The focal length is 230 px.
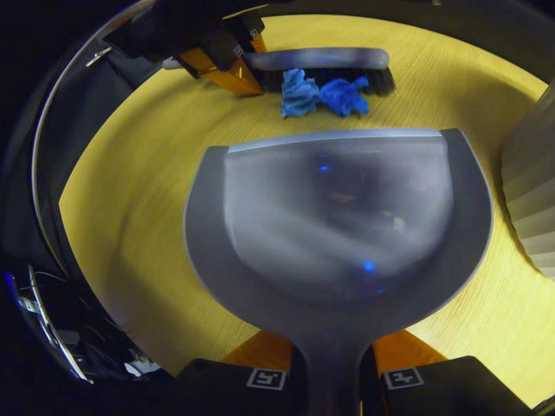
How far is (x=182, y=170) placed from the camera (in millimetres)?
231

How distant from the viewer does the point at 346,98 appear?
0.173m

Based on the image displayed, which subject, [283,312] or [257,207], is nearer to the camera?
[283,312]

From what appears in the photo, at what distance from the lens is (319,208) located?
158mm

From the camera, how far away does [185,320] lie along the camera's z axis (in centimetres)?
17.8

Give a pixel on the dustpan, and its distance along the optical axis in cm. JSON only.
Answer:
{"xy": [337, 218], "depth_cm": 15.3}

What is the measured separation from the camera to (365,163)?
15.2 cm

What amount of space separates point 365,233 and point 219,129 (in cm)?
19.8

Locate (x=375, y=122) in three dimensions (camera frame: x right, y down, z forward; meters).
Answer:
(0.085, -0.091, 0.178)

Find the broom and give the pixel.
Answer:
[319,60]

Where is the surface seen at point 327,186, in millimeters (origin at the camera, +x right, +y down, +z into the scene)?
(36, -18, 159)

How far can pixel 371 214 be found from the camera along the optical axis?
0.476 ft

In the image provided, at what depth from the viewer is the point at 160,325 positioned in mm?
187

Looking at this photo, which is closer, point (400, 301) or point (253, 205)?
point (400, 301)

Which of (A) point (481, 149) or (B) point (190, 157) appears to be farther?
(B) point (190, 157)

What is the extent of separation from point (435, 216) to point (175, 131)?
1.005ft

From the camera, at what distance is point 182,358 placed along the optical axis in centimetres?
17.0

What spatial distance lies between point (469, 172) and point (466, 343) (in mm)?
149

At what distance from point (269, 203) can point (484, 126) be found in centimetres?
22.8
